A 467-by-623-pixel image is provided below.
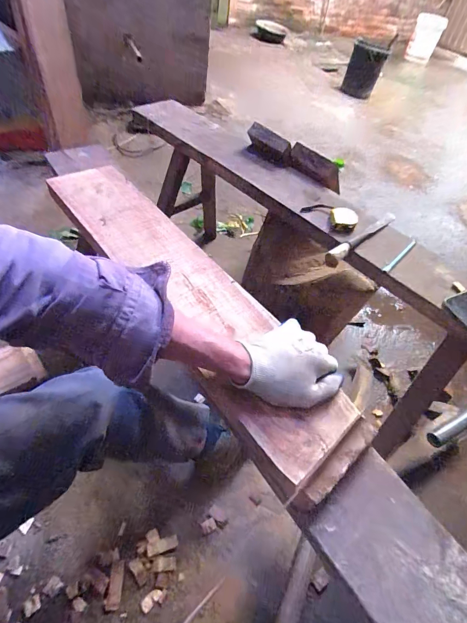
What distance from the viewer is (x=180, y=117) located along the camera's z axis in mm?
960

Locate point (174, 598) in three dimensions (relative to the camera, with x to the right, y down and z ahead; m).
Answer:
(-0.116, 0.559, 0.658)

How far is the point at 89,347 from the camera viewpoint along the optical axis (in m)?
0.322

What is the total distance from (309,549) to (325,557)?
1.523 feet

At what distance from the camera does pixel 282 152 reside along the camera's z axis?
855 mm

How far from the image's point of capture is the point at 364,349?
116.4cm

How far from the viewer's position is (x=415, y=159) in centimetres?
214.9

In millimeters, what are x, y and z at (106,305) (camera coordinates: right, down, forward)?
(-116, -6, 310)

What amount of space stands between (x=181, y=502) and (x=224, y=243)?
0.956 meters

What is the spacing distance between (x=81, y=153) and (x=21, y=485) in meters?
0.689

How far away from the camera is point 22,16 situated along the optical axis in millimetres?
1238

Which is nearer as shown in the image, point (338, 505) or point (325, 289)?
point (338, 505)

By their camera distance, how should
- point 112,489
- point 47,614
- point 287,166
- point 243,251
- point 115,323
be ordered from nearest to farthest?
point 115,323
point 47,614
point 112,489
point 287,166
point 243,251

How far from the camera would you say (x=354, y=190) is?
1.875 meters

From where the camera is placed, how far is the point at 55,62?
143.1 cm

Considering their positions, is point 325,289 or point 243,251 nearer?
point 325,289

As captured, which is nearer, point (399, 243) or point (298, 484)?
point (298, 484)

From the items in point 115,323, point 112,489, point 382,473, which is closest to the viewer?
point 115,323

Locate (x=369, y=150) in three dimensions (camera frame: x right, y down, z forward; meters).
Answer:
(0.877, -1.036, 2.179)

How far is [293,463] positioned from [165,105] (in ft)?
3.438

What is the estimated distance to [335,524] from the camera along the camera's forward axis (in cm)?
36.6

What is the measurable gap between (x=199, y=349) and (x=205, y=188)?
937 mm

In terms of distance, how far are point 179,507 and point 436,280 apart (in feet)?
2.399
